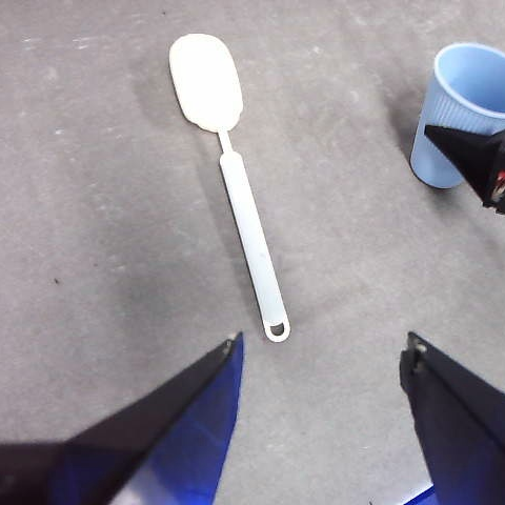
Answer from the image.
**From the camera's view, a person staring at the handle hears 'look at the cup'. Which way do they turn, left or right?**
right

**Is it true or false that the cup lies on the side of the handle opposite the right?**
false

